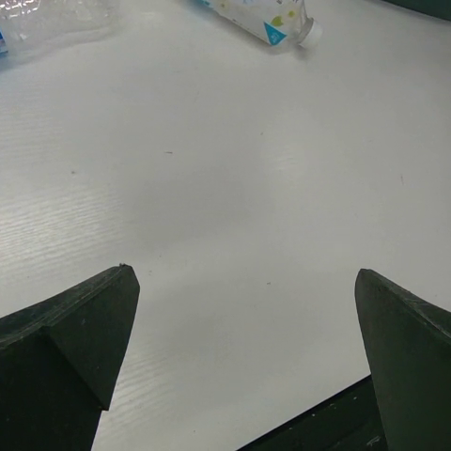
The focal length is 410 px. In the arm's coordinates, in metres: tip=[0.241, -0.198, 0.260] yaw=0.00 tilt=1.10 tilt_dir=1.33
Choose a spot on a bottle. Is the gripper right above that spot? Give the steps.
Bottle: pixel (275, 19)
Where the gripper would land: (136, 285)
Error right in the picture ≈ 0.116 m
Error up in the picture ≈ 0.273 m
Picture right, in the arm's axes = (cos(yaw), sin(yaw)) = (cos(0.00), sin(0.00)) = (1.000, 0.000)
Picture up, in the arm's axes = (-sin(yaw), cos(yaw)) = (0.000, 1.000)
Move = error right * picture right + error up * picture up = 0.116 * (1.000, 0.000) + 0.273 * (0.000, 1.000) = (0.116, 0.273) m
New position = tip + move = (0.241, -0.198) + (0.116, 0.273) = (0.357, 0.075) m
Length of the move = sqrt(0.116^2 + 0.273^2) = 0.297 m
Lined up (within 0.02 m)? 0.297 >= 0.02, so no
